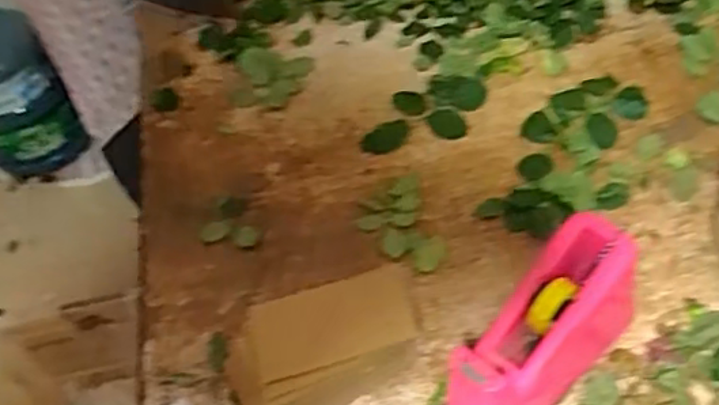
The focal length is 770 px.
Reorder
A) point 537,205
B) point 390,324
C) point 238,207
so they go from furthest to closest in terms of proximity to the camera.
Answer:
point 238,207, point 537,205, point 390,324

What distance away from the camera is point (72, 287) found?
1.793m

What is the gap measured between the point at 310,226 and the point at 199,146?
0.187 metres

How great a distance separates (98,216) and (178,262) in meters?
1.162

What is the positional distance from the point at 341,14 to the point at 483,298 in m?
0.451

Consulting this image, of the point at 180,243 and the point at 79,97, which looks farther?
the point at 79,97

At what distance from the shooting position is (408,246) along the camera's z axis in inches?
30.27

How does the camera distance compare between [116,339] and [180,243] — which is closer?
[180,243]

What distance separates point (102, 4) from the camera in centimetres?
122.9

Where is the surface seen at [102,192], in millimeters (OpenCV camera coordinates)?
(-603, -24, 1933)

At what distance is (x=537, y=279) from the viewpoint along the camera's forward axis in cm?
62.3

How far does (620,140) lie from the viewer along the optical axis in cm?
79.6

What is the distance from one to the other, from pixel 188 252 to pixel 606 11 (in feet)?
1.819

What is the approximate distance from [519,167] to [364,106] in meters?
0.193

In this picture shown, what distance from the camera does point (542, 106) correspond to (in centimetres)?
83.8

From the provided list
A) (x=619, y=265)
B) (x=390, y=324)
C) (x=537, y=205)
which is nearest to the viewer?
(x=619, y=265)

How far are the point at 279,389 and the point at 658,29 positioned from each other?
604 millimetres

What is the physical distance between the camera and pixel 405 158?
0.826m

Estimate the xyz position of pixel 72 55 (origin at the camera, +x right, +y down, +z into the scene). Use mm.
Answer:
(-451, -236, 1302)

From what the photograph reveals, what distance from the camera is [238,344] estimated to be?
2.285 feet

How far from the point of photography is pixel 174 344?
0.747 meters

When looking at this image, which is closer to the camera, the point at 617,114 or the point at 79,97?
the point at 617,114

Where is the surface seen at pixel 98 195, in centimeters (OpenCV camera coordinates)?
(-61.2, -1.8, 193.2)
